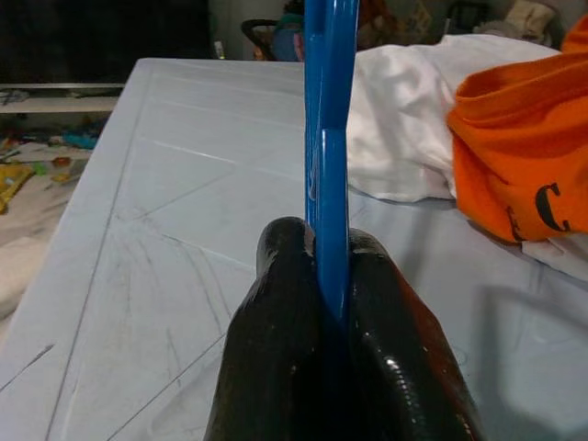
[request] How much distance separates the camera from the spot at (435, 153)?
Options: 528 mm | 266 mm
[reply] 266 mm
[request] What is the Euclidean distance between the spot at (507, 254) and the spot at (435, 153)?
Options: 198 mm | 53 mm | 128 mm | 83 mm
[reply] 83 mm
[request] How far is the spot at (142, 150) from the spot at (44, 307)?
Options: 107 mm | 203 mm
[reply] 203 mm
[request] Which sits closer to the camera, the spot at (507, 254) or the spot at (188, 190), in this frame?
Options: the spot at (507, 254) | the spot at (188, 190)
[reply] the spot at (507, 254)
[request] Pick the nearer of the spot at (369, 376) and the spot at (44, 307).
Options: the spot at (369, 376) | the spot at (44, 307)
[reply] the spot at (369, 376)
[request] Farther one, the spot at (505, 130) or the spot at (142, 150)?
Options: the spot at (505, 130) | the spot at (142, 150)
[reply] the spot at (142, 150)
